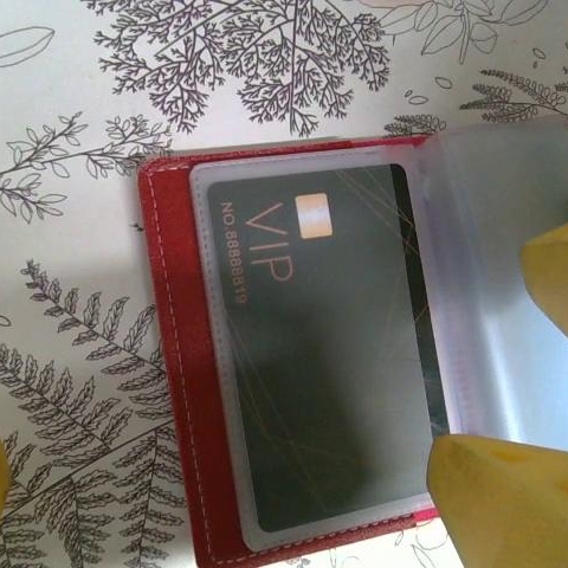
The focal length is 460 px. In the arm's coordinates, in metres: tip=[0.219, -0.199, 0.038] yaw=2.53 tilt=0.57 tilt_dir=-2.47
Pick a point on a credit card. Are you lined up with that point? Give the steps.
Credit card: at (339, 389)
Going straight down, the gripper lands at: (222, 435)
Gap right in the picture ≈ 0.029 m
Gap up in the picture ≈ 0.009 m
Picture right, in the arm's axes = (cos(yaw), sin(yaw)) = (cos(2.53), sin(2.53)) = (-0.819, 0.574)
Picture up, in the arm's axes = (-sin(yaw), cos(yaw)) = (-0.574, -0.819)
Move = gap right * picture right + gap up * picture up = 0.029 * (-0.819, 0.574) + 0.009 * (-0.574, -0.819) = (-0.029, 0.009) m
Target = tip + move = (0.219, -0.199) + (-0.029, 0.009) = (0.190, -0.190) m
Length of the move = sqrt((-0.029)^2 + 0.009^2) = 0.030 m
Lined up (within 0.02 m)? 0.030 >= 0.02, so no
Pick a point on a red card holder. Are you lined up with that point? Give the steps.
Red card holder: at (163, 178)
Going straight down, the gripper lands at: (222, 435)
Gap right in the picture ≈ -0.014 m
Gap up in the picture ≈ 0.062 m
Picture right, in the arm's axes = (cos(yaw), sin(yaw)) = (cos(2.53), sin(2.53)) = (-0.819, 0.574)
Picture up, in the arm's axes = (-sin(yaw), cos(yaw)) = (-0.574, -0.819)
Move = gap right * picture right + gap up * picture up = -0.014 * (-0.819, 0.574) + 0.062 * (-0.574, -0.819) = (-0.024, -0.059) m
Target = tip + move = (0.219, -0.199) + (-0.024, -0.059) = (0.195, -0.258) m
Length of the move = sqrt((-0.024)^2 + (-0.059)^2) = 0.064 m
Lined up (within 0.02 m)? 0.064 >= 0.02, so no
